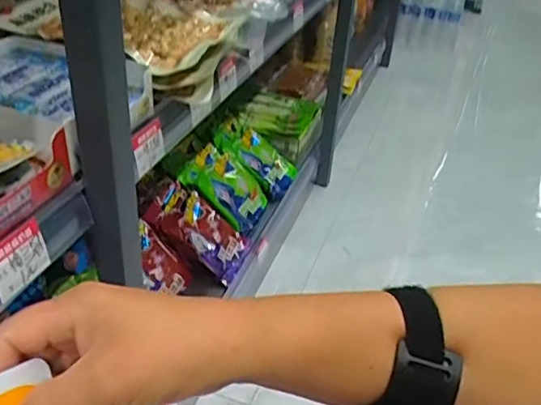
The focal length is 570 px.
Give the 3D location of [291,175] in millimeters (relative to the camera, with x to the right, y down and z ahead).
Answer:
(43, -56, 1184)

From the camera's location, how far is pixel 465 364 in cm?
30.4

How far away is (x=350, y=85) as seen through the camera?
1.469 metres

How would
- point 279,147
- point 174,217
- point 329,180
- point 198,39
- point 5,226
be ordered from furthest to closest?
point 329,180, point 279,147, point 174,217, point 198,39, point 5,226

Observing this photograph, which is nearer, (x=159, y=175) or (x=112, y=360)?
(x=112, y=360)

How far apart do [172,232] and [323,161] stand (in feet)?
1.709

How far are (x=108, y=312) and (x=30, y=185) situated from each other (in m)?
0.169

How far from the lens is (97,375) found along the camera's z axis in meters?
0.265

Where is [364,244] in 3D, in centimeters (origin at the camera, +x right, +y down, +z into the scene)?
(20.0, 8.9, 122.7)

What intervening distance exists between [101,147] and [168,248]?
49.0 cm

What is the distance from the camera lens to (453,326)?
1.017ft

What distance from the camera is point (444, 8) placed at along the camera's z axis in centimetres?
174.1

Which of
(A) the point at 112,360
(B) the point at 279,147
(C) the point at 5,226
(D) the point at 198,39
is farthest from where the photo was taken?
(B) the point at 279,147

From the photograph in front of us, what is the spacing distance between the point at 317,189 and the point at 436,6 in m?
0.792

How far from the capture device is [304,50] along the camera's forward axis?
152.9cm

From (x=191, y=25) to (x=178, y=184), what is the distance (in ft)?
1.392

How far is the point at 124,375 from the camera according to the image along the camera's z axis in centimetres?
26.7

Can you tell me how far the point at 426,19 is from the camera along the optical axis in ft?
5.804

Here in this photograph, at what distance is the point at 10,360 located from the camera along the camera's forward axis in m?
0.282

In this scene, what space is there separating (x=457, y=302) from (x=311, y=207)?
93.3cm

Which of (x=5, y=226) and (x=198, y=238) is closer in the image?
(x=5, y=226)

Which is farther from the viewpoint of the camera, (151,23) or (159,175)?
(159,175)

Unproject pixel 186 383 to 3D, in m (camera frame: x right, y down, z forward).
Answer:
(-0.040, 0.086, 0.274)
